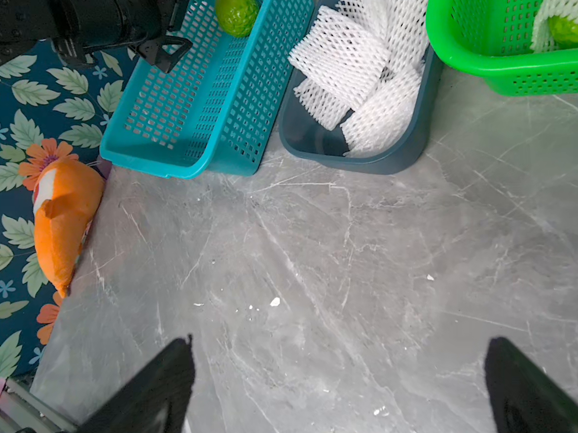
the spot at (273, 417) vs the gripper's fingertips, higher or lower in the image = lower
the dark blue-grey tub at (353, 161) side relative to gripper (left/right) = right
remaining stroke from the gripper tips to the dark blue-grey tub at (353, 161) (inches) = 9
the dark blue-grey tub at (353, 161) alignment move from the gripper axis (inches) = 1 right, 2 down
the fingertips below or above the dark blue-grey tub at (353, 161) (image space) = below
